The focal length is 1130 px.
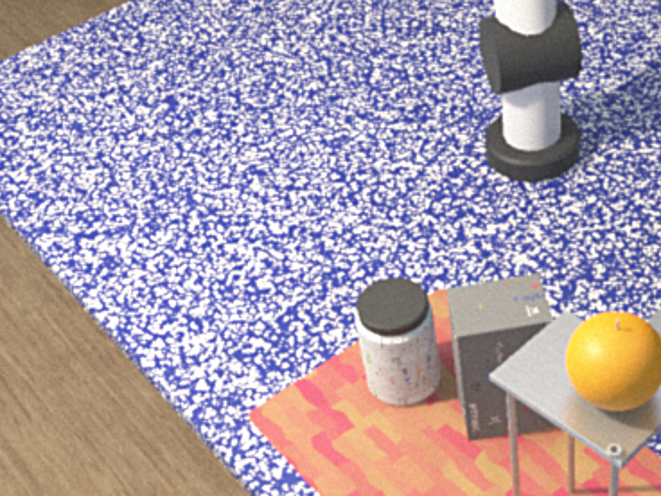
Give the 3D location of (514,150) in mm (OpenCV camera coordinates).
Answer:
(239, -127, 1454)

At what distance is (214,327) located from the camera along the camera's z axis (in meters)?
1.348

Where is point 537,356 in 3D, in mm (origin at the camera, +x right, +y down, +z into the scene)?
(171, 89, 915)

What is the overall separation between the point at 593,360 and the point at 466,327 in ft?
0.813

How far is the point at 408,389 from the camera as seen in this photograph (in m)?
1.191

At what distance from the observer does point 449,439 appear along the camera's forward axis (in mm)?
1173

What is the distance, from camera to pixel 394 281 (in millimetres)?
1180

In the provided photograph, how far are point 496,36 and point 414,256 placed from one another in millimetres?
283

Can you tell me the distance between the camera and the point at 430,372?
3.916 ft

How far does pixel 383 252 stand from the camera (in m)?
1.400

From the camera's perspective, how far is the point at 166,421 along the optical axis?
2.421 metres

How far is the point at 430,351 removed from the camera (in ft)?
3.858
